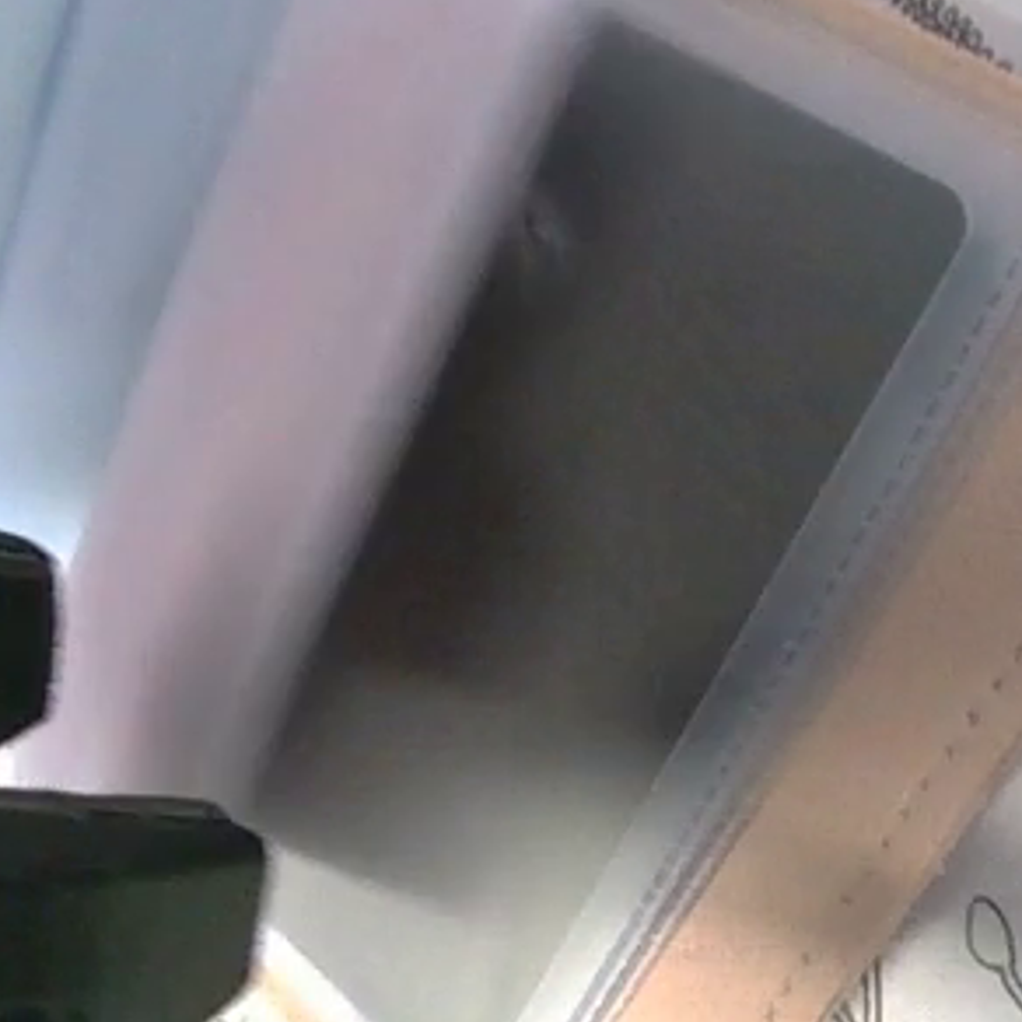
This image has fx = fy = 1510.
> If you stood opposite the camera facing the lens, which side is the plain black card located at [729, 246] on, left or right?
Left.
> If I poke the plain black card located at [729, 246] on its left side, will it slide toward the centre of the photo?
No.
